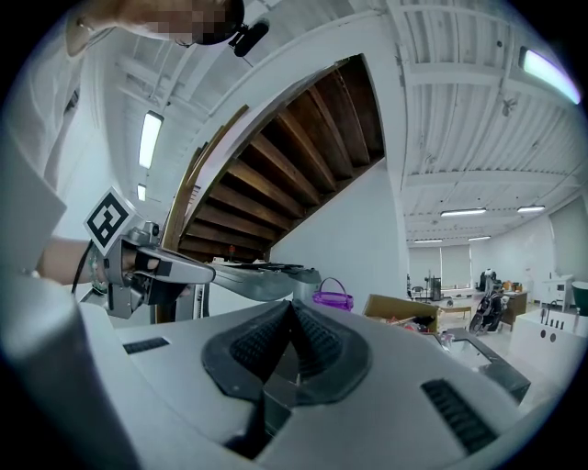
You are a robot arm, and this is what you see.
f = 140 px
<question>Quick one: depth of the staircase near 276,156? Answer in m.</question>
<answer>roughly 1.09 meters</answer>
<question>how far away is the spot at 368,262 from the camera in this shot
Answer in m.</question>
<answer>roughly 1.44 meters</answer>
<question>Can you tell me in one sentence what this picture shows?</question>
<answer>It is a fisheye view from a gripper in a bright white room, with dark gripper fingers in front, a person and a device with a black-and-white square marker at the left, a purple basket-like item and an open cardboard box ahead, and the underside of a wooden staircase above.</answer>
<question>Which is the closer of the two, the spot at 268,228 or the spot at 290,288?</question>
<answer>the spot at 290,288</answer>
<question>depth of the spot at 255,120
Answer in m.</question>
<answer>roughly 0.82 meters</answer>
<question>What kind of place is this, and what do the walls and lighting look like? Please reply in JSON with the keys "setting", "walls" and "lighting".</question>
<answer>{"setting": "large open indoor room, like a workshop or lab", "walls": "white", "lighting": "long bright ceiling lights"}</answer>
